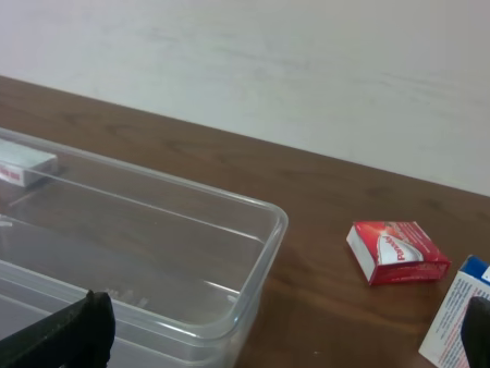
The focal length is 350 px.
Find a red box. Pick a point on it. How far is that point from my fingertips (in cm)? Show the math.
Where the fingertips would meet: pixel (286, 324), depth ≈ 9.5 cm
Red box: pixel (397, 255), depth ≈ 35.0 cm
Forward = object depth − fingertip depth = 35.0 − 9.5 = 25.5 cm
Right of the fingertips ≈ 11.0 cm
Down from the fingertips ≈ 2.5 cm
Straight-line distance = √(forward² + right² + down²) = √(25.5² + 11.0² + 2.5²) = 27.9 cm
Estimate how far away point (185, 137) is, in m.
0.592
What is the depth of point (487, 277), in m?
0.234
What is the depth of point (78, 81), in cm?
67.1
